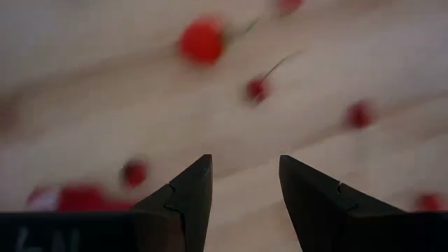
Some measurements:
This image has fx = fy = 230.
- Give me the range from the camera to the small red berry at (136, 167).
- 220 mm
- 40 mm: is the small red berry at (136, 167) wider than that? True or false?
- false
